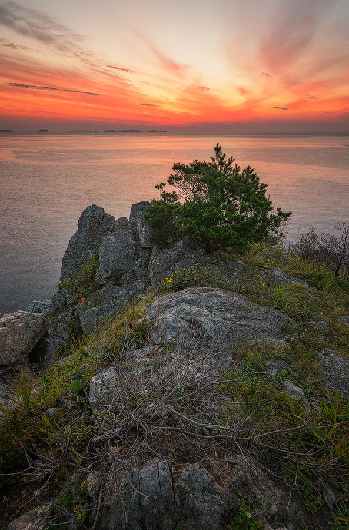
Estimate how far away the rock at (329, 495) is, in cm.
277.5
